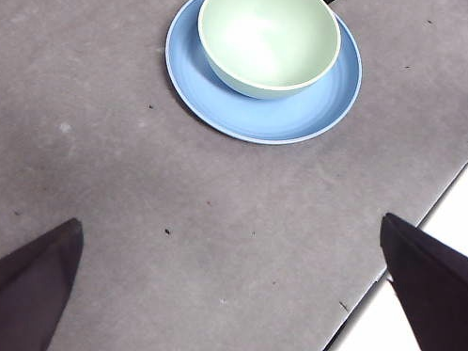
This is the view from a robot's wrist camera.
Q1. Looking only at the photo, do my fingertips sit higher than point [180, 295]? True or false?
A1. True.

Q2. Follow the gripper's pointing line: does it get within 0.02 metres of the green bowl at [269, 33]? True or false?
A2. False.

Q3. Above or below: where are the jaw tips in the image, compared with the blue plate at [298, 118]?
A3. Below.

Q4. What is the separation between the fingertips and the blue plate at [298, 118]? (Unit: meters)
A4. About 0.312 metres.

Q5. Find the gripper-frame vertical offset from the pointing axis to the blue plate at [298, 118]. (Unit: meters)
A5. Down: 0.071 metres.

